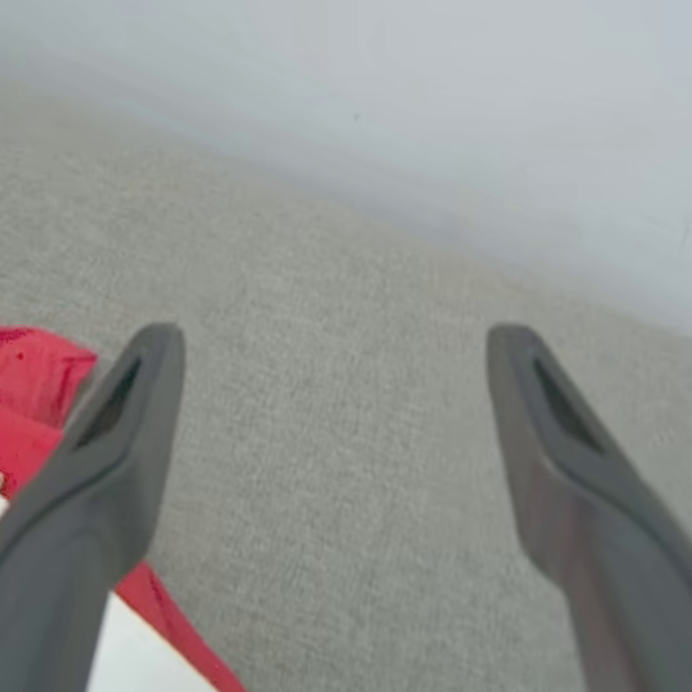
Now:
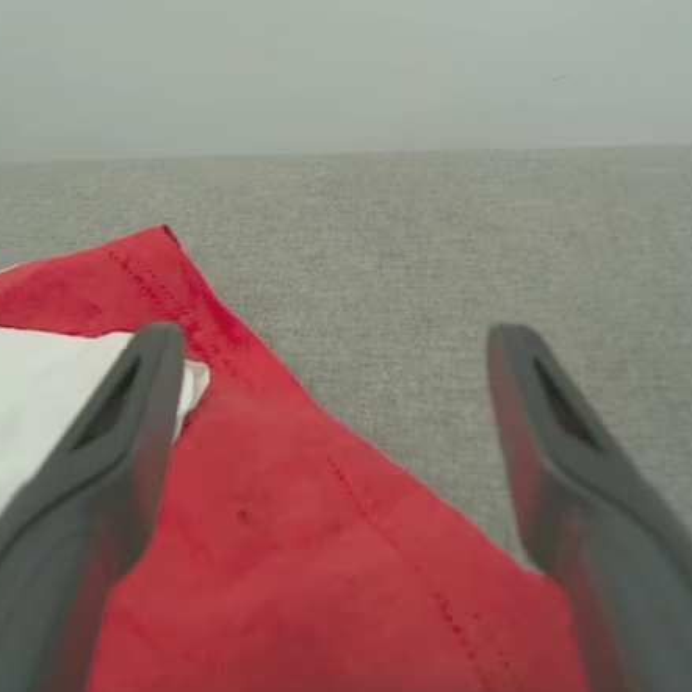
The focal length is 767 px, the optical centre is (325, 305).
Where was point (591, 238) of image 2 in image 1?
[320, 394]
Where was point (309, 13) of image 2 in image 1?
out of view
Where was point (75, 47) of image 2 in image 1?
out of view
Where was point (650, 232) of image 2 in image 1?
[382, 406]
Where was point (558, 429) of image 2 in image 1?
on the gripper
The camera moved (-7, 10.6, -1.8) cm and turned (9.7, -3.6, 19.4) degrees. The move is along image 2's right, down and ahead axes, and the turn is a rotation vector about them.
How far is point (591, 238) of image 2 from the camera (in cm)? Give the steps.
Same point in image 1: (320, 394)
Lens distortion: small
Corrected for the turn = (320, 394) rotated by (-9.7, 3.6, -19.4) degrees = (421, 516)
Disparity in y = 516 - 238 = 278 px
Pixels from centre = 516 - 305 = 211 px
Depth = (focal length × move down - pixels from centre × move ahead) / disparity = (767 × 10.6 - 211 × (-1.8)) / 278 = (8130.2 - (-379.8)) / 278 = 8510 / 278 = 30.6 cm
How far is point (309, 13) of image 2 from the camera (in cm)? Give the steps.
Same point in image 1: out of view, so can't triangulate
Depth ≈ 53.2 cm
